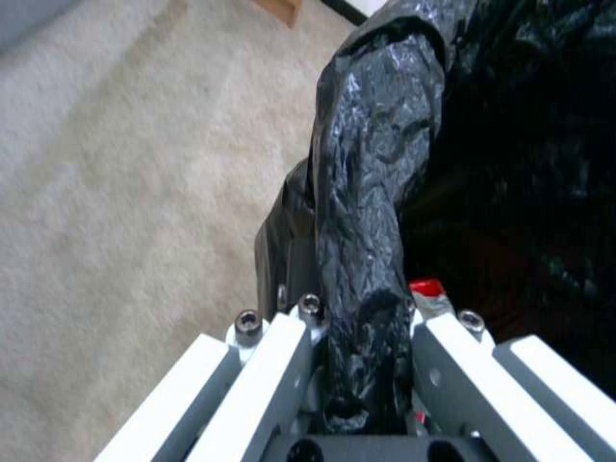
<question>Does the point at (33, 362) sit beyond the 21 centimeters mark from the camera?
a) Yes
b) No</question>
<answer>a</answer>
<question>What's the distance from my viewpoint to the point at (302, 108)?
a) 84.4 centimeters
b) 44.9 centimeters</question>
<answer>a</answer>
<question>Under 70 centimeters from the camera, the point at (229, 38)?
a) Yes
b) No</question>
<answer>b</answer>
